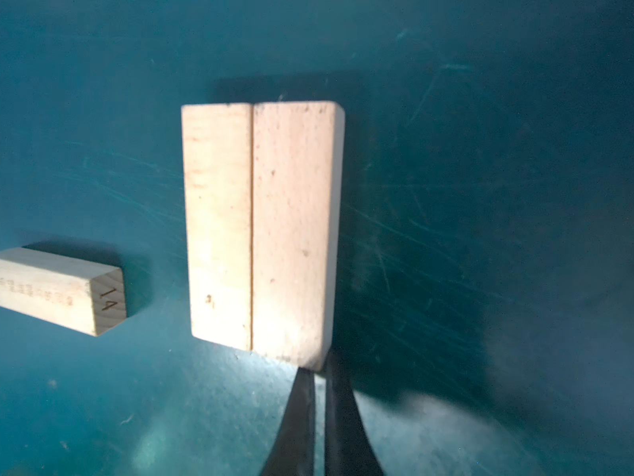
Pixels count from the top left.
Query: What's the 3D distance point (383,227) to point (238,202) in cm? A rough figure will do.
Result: 5 centimetres
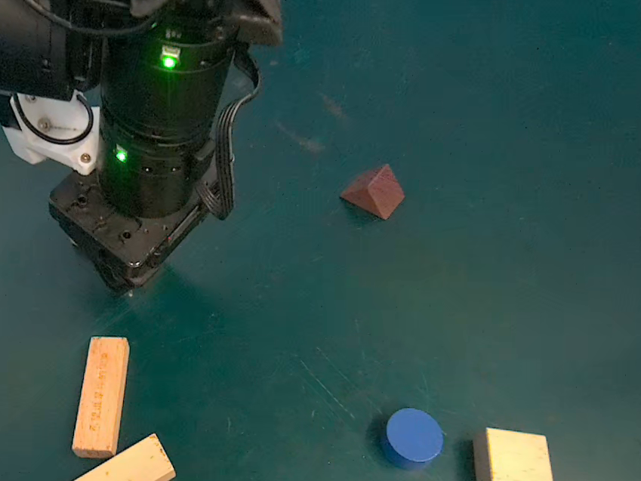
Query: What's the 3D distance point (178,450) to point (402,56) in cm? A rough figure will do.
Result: 41 centimetres
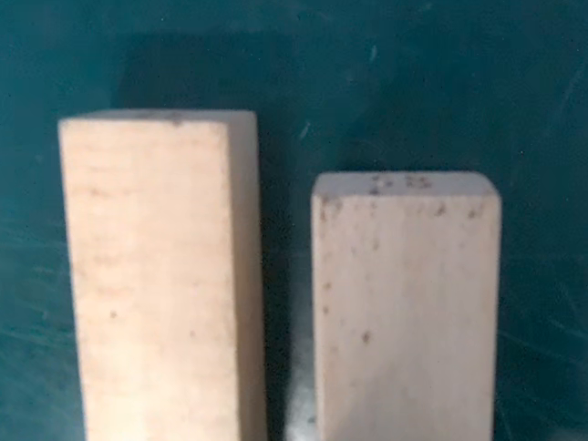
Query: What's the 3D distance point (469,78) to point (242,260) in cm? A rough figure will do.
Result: 4 centimetres
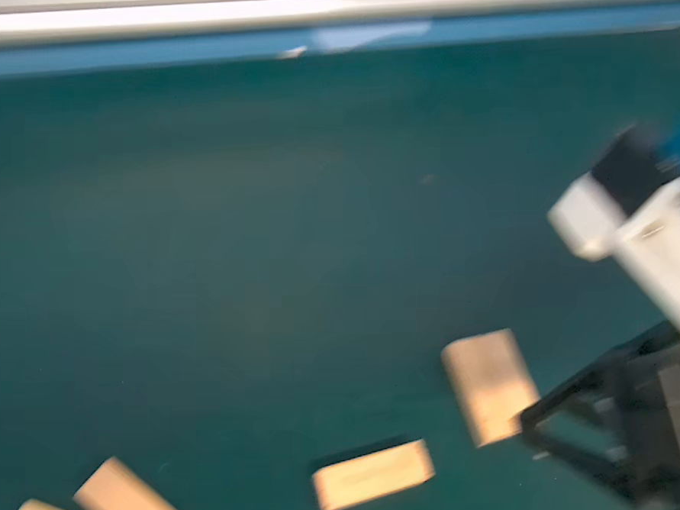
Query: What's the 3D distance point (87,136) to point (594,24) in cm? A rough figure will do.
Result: 58 centimetres
